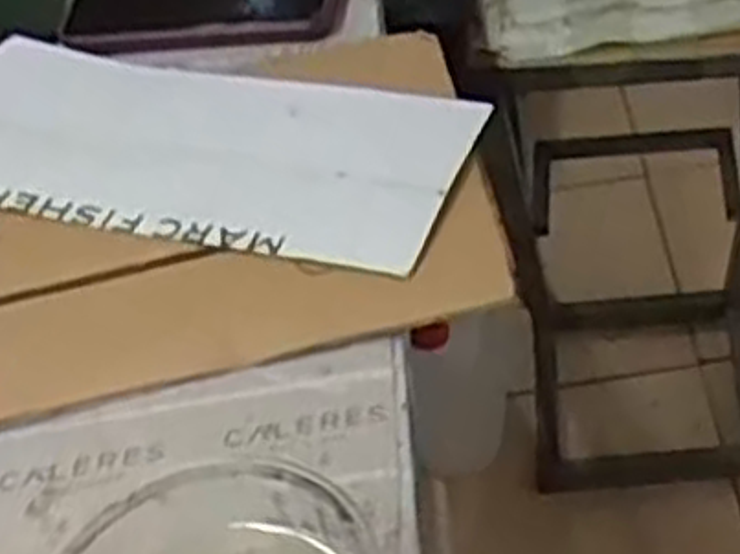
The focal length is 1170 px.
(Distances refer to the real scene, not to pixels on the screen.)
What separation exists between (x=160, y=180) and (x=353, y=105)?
0.351 ft

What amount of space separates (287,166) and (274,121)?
0.040m

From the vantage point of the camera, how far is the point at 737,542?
53.47 inches

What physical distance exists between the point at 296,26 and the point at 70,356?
0.841 ft

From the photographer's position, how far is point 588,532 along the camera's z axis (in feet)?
4.610

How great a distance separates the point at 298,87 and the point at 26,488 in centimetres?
26.4

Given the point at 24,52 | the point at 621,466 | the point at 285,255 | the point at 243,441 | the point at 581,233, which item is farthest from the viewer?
the point at 581,233

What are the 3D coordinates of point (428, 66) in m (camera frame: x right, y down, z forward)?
(0.036, -0.122, 0.690)

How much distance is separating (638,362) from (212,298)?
105.0 cm

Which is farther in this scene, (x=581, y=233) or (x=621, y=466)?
(x=581, y=233)

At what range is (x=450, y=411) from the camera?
149.0cm

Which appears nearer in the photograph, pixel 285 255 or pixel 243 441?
pixel 243 441

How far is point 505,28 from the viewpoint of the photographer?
1.003 metres

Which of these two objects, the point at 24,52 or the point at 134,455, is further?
the point at 24,52

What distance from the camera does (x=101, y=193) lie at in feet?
2.136

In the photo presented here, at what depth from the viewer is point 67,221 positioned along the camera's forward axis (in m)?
0.648

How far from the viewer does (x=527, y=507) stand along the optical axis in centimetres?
142.7

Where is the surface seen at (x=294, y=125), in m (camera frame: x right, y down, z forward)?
(-0.037, -0.081, 0.649)

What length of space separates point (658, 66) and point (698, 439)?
65.7 cm

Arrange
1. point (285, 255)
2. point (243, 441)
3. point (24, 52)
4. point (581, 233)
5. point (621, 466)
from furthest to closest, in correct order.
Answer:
point (581, 233), point (621, 466), point (24, 52), point (285, 255), point (243, 441)

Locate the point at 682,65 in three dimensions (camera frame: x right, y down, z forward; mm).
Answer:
(267, -184, 981)

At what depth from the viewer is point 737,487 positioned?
4.569 ft

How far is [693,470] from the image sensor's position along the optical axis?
1418 mm
